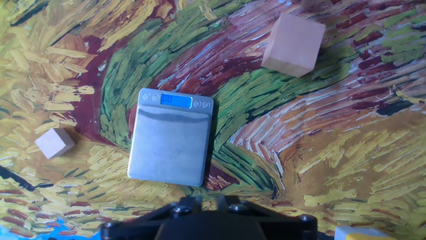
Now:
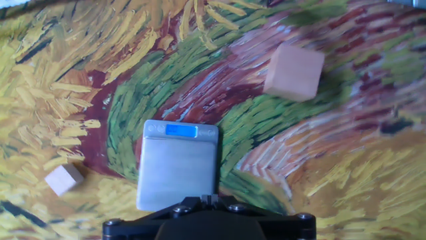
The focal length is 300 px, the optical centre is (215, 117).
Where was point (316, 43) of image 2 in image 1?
[317, 16]
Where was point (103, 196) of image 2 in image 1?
[93, 163]
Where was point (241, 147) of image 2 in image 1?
[236, 120]
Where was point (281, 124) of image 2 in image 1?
[277, 99]
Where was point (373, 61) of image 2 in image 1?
[374, 38]
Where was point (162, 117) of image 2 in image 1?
[158, 87]
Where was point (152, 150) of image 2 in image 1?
[145, 119]
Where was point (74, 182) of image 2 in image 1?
[65, 147]
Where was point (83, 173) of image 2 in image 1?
[74, 138]
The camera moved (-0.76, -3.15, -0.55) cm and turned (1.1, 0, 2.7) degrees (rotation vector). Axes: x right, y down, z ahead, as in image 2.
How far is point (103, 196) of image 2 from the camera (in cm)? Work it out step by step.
In image 1: (93, 163)
Lens distortion: small
Without the rotation = (93, 163) rotated by (-1.1, 0, -2.7) degrees = (95, 175)
Shift in y = 175 - 196 = -21 px
Pixels from centre = 175 - 117 = 58 px
Depth = (focal length * move down - pixels from centre * move ahead) / shift = (300 * (-3.15) - 58 * (-0.55)) / (-21) = (-945 - (-31.9)) / (-21) = -913.1 / (-21) = 43.5 cm
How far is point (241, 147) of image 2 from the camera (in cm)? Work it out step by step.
In image 1: (236, 120)
Lens distortion: small
Without the rotation = (236, 120) rotated by (-1.1, 0, -2.7) degrees = (236, 125)
Shift in y = 125 - 147 = -22 px
Pixels from centre = 125 - 117 = 8 px
Depth = (focal length * move down - pixels from centre * move ahead) / shift = (300 * (-3.15) - 8 * (-0.55)) / (-22) = (-945 - (-4.4)) / (-22) = -940.6 / (-22) = 42.8 cm
